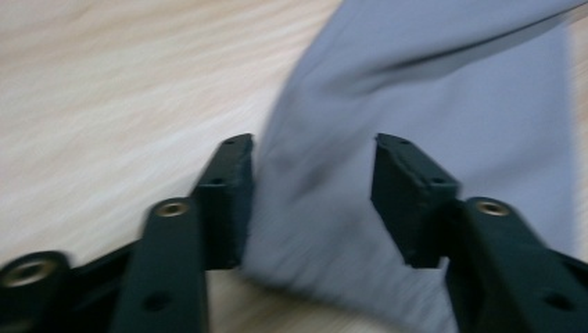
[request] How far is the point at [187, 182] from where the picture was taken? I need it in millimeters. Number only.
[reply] 140
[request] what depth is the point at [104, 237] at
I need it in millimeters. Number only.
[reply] 126
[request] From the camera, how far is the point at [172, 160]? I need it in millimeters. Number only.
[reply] 141
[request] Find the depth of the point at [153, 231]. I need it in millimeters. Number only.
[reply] 68
